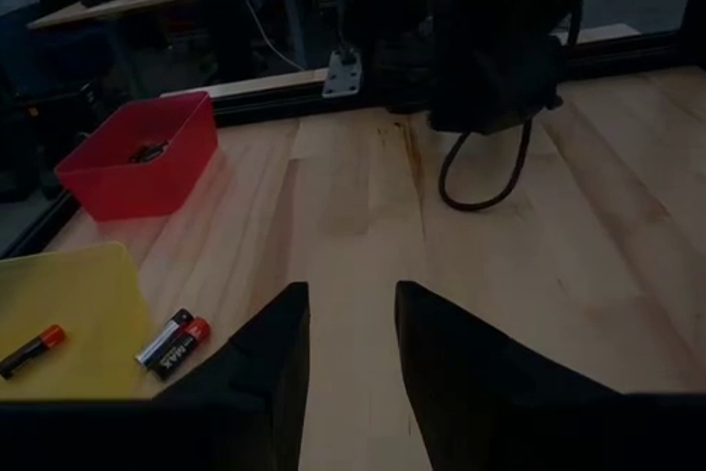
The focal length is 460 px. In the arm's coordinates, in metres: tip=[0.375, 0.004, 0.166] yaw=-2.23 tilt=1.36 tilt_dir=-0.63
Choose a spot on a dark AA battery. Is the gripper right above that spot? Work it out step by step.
Dark AA battery: at (51, 336)
Going straight down, the gripper lands: below the image
Error right in the image ≈ -0.239 m
Error up in the image ≈ 0.164 m
Image right, in the arm's axes = (cos(yaw), sin(yaw)) = (cos(-2.23), sin(-2.23)) = (-0.612, -0.790)
Image up, in the arm's axes = (-sin(yaw), cos(yaw)) = (0.790, -0.612)
Move = error right · image right + error up · image up = -0.239 · (-0.612, -0.790) + 0.164 · (0.790, -0.612) = (0.276, 0.088) m
New position = tip + move = (0.375, 0.004) + (0.276, 0.088) = (0.651, 0.092) m
Distance to move = √(0.276² + 0.088²) = 0.290 m
Lined up (within 0.02 m)? 0.290 ≥ 0.02, so no
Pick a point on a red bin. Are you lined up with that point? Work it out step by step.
Red bin: at (120, 189)
Going straight down, the gripper lands: below the image
Error right in the image ≈ -0.232 m
Error up in the image ≈ 0.335 m
Image right, in the arm's axes = (cos(yaw), sin(yaw)) = (cos(-2.23), sin(-2.23)) = (-0.612, -0.790)
Image up, in the arm's axes = (-sin(yaw), cos(yaw)) = (0.790, -0.612)
Move = error right · image right + error up · image up = -0.232 · (-0.612, -0.790) + 0.335 · (0.790, -0.612) = (0.407, -0.022) m
New position = tip + move = (0.375, 0.004) + (0.407, -0.022) = (0.782, -0.018) m
Distance to move = √(0.407² + (-0.022)²) = 0.408 m
Lined up (within 0.02 m)? 0.408 ≥ 0.02, so no
